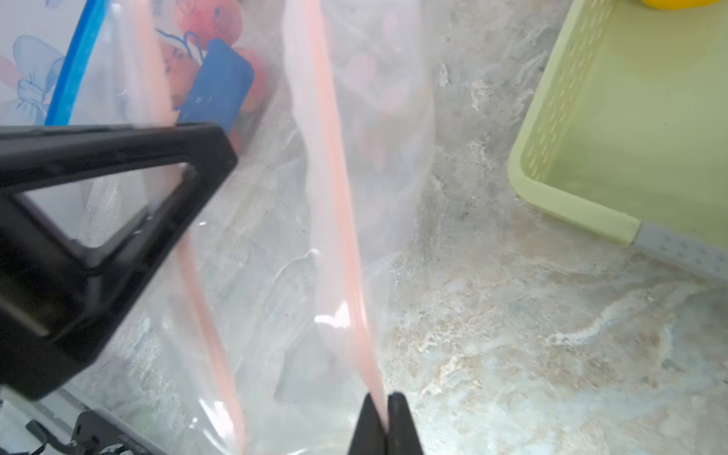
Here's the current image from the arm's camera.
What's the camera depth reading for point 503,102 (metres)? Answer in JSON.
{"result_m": 0.276}
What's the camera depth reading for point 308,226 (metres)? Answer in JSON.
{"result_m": 0.343}
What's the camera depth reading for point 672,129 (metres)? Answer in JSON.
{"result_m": 0.216}
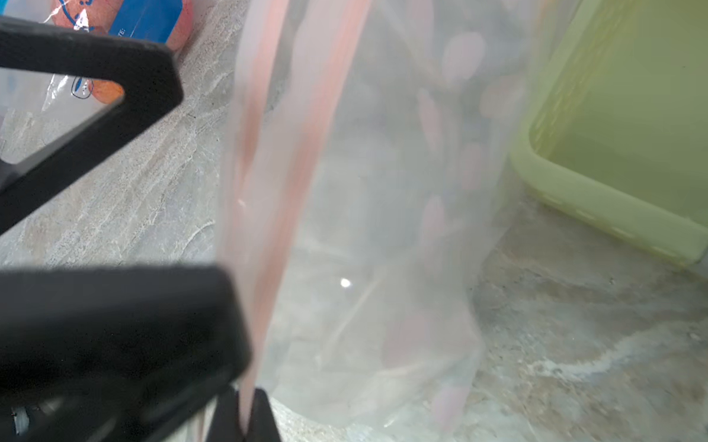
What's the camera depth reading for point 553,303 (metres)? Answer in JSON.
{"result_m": 0.252}
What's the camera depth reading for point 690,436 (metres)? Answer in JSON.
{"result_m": 0.233}
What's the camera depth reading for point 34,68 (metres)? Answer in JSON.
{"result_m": 0.077}
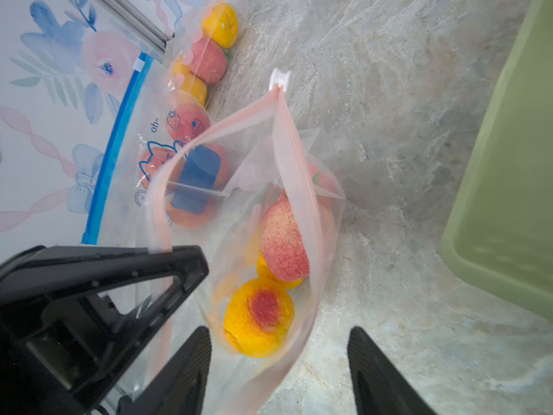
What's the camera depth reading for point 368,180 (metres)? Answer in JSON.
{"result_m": 0.261}
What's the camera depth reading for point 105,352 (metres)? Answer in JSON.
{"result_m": 0.116}
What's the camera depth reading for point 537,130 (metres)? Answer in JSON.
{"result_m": 0.191}
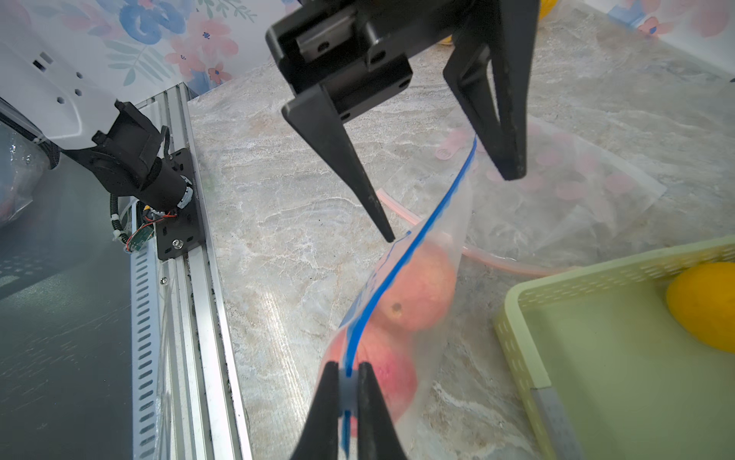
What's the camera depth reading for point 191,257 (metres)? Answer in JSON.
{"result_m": 0.379}
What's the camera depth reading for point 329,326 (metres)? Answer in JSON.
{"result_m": 0.301}
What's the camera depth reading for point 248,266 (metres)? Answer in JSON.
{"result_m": 0.355}
